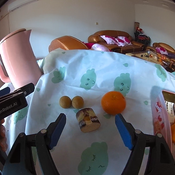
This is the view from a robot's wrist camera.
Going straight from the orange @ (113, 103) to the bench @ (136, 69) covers 12.0 cm.
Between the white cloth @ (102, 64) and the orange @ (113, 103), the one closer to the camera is the orange.
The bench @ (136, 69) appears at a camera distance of 18.4 cm.
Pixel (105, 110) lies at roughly 14.5 cm from the camera.
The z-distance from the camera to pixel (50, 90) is 20.9 cm.
